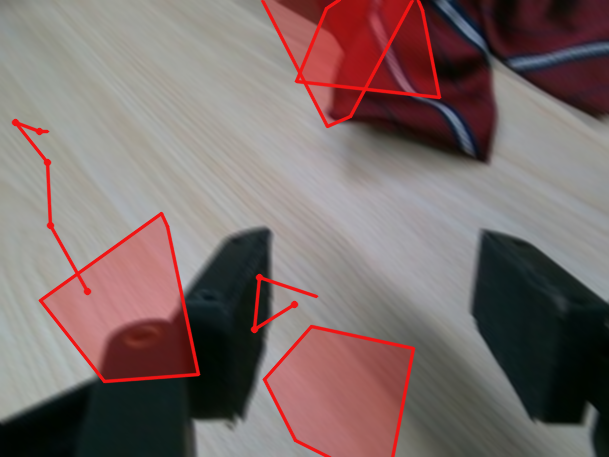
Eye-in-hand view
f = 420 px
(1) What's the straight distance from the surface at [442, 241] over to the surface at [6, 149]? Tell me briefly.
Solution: Somewhere around 20.9 cm.
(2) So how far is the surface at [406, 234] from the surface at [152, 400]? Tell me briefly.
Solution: About 10.8 cm, straight-line.
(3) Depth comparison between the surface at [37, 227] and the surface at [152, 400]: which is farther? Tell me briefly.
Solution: Looks like the surface at [37, 227].
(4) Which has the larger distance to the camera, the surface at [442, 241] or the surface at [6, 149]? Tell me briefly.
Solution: The more distant is the surface at [6, 149].
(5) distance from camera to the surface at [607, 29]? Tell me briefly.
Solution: Roughly 15.0 cm from the viewpoint.
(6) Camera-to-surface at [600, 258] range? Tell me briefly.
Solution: Somewhere near 12.6 cm.
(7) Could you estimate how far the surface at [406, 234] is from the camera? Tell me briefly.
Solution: About 14.5 cm from the camera.
